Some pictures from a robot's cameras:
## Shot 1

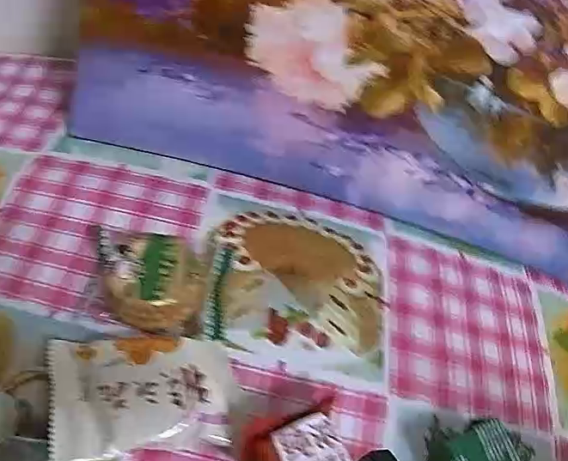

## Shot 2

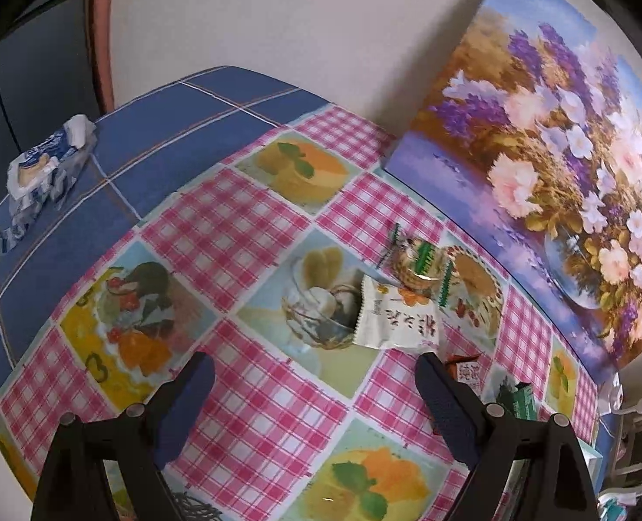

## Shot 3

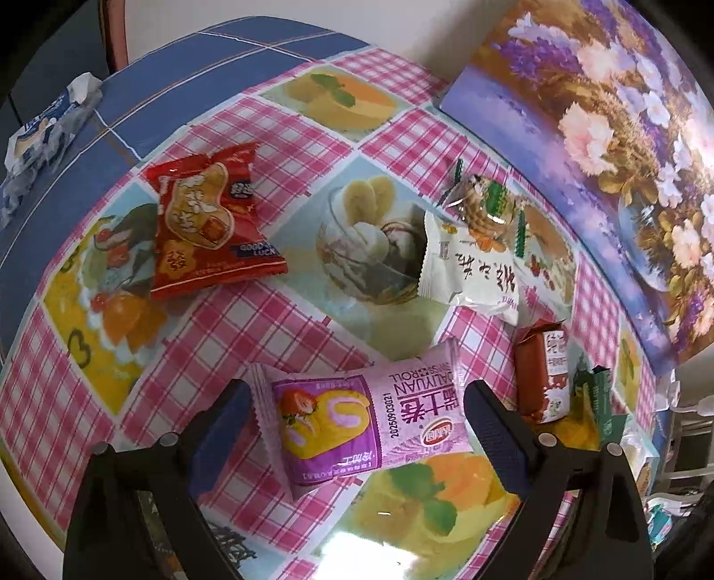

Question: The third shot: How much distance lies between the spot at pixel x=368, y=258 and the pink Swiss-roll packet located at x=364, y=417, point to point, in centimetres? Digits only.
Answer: 9.4

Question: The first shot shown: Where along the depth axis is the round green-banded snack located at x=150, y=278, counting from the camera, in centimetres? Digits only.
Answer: 25.6

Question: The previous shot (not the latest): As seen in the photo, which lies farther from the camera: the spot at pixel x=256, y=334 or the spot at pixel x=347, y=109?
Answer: spot at pixel x=347, y=109

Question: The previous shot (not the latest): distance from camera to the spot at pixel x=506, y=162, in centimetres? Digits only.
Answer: 24.7

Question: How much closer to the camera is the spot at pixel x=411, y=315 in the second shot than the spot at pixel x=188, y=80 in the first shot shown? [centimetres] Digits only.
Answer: 11.9

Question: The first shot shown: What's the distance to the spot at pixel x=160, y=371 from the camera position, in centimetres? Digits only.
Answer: 22.5

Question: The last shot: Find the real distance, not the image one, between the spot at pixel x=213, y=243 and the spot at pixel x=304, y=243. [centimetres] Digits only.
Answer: 5.5

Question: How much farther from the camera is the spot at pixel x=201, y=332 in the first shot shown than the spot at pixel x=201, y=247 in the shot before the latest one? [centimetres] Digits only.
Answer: 3.7

